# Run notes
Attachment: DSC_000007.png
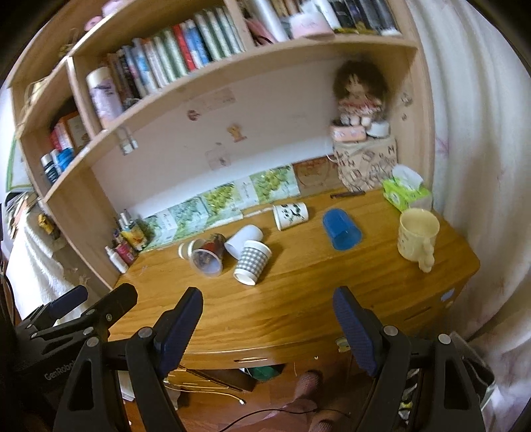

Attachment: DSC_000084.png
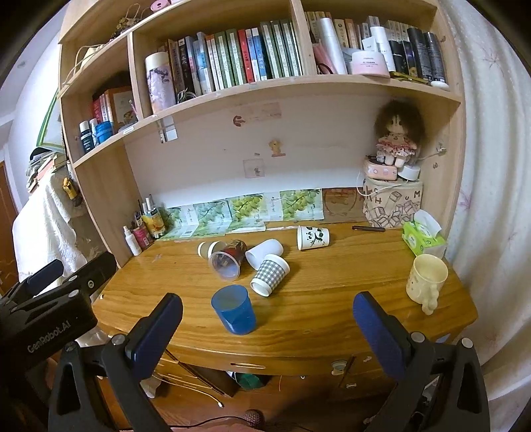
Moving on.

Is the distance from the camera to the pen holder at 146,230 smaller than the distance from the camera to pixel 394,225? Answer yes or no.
no
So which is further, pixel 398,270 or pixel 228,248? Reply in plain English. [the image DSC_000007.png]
Between pixel 398,270 and pixel 228,248, the object deeper in the scene is pixel 228,248.
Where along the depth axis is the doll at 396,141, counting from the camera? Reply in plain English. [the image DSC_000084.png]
The distance between the lens and the doll at 396,141 is 19.5 inches.
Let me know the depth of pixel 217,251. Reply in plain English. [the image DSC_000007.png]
The picture puts pixel 217,251 at a depth of 20.1 inches.
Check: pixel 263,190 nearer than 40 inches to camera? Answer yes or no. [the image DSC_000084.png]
yes
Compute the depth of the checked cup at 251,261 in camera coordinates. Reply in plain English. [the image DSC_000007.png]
The scene depth at the checked cup at 251,261 is 17.4 inches.
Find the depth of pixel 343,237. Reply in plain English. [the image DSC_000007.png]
The estimated depth of pixel 343,237 from the camera is 17.2 inches.
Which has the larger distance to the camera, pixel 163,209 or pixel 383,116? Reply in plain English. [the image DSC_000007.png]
Between pixel 163,209 and pixel 383,116, the one lying at greater depth is pixel 163,209.
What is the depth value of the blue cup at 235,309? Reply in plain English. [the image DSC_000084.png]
The distance between the lens and the blue cup at 235,309 is 13.4 inches.
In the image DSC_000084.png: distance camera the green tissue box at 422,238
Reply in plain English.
Seen from the camera, the green tissue box at 422,238 lies at a depth of 17.4 inches.
